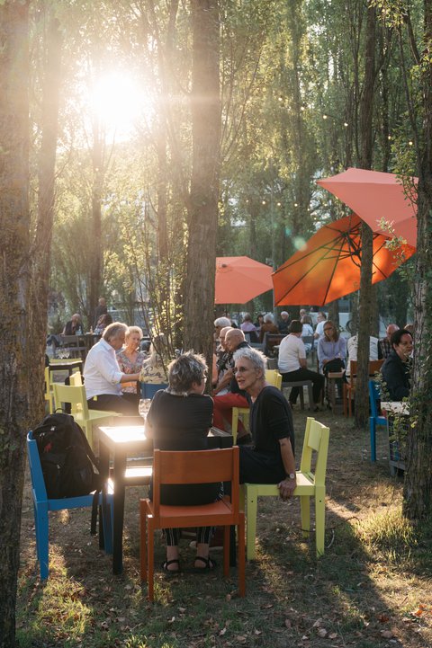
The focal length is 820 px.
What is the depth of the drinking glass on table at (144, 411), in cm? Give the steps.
Edges: (148, 398), (144, 421)
True size ≈ 21.4 cm
Apparent size = √((148 - 144)² + (421 - 398)²) = 23 px
Depth = focal length · true size / apparent size = 820 · 21.4 / 23 = 763.0 cm
